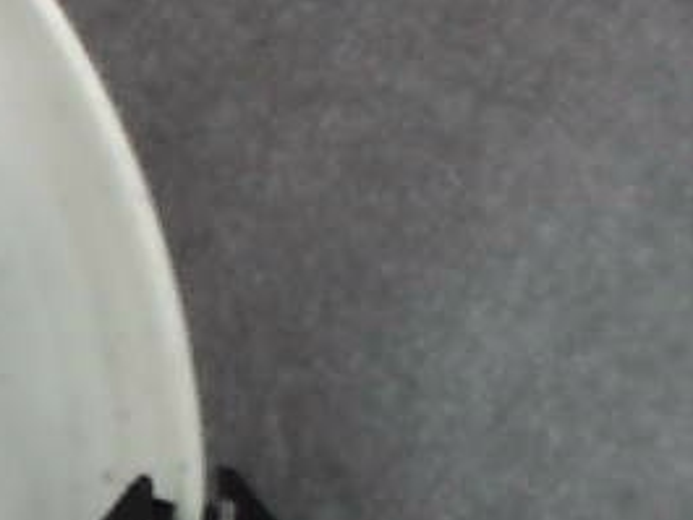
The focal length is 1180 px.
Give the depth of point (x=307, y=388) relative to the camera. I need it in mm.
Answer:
156 millimetres.
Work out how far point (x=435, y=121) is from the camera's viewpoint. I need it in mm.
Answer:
156 millimetres.
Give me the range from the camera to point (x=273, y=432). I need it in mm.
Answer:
156 millimetres.
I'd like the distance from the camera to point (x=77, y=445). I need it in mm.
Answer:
138 millimetres.
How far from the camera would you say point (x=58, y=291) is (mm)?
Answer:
140 millimetres.
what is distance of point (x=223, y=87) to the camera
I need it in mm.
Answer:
158 millimetres.
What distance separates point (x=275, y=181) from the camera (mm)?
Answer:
157 millimetres.
